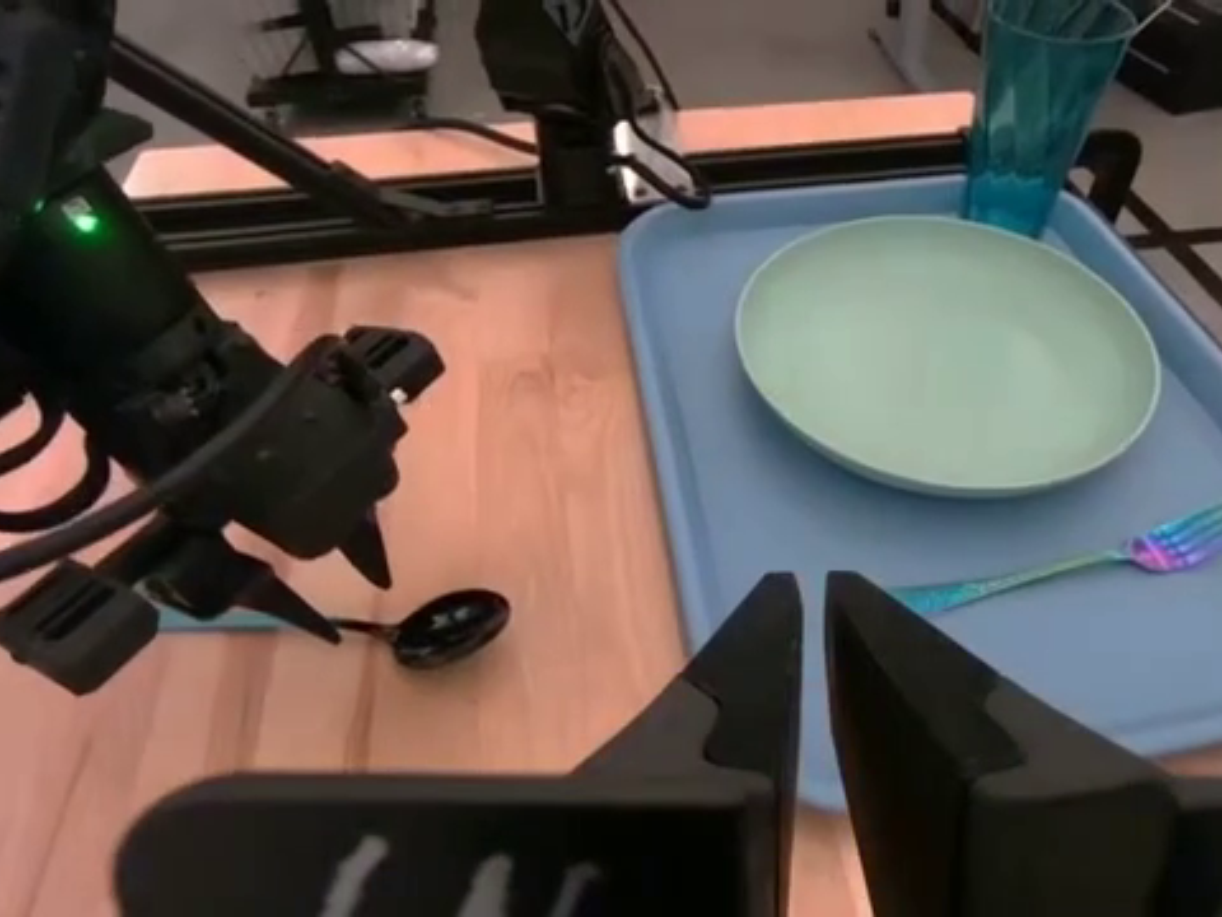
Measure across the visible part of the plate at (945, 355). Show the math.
Physical size ≈ 24.2 cm
Opposite edges: (742, 356), (1157, 356)
Size in the image = 1157 - 742 = 415 px
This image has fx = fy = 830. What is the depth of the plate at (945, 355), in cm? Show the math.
Depth = focal length × physical size / size in the image = 830 × 24.2 / 415 = 48.4 cm
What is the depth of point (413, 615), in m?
0.369
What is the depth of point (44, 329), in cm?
24.3
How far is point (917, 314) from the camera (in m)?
0.539
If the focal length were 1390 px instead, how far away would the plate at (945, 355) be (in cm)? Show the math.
Depth = focal length × physical size / size in the image = 1390 × 24.2 / 415 = 81.1 cm
